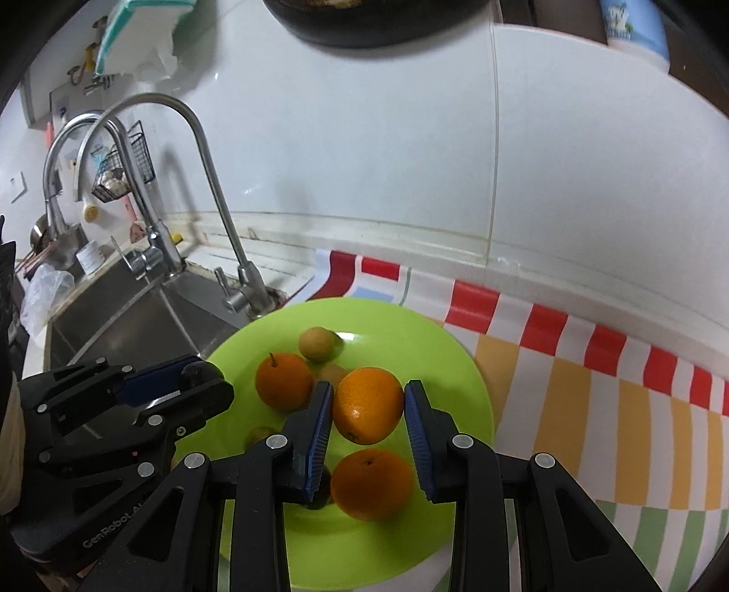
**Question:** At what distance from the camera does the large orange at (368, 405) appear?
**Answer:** Close to 4.3 in.

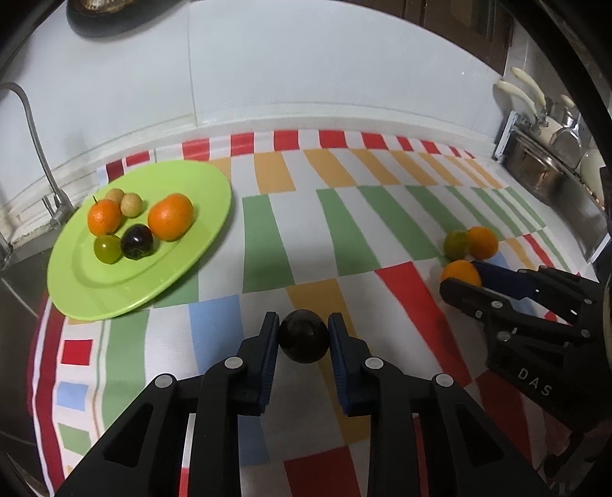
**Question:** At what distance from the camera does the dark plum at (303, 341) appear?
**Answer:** Close to 4.2 in.

